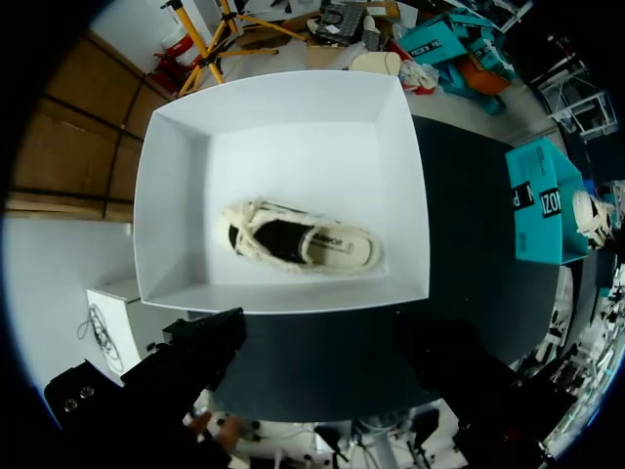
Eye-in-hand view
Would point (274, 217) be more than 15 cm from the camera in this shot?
Yes.
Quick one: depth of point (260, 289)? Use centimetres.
30.4 cm.
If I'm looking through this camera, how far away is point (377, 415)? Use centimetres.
35.5 cm.
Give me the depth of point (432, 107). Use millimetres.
1132 mm.
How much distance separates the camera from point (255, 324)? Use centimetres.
34.3 cm.
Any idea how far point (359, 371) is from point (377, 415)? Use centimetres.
17.3 cm.
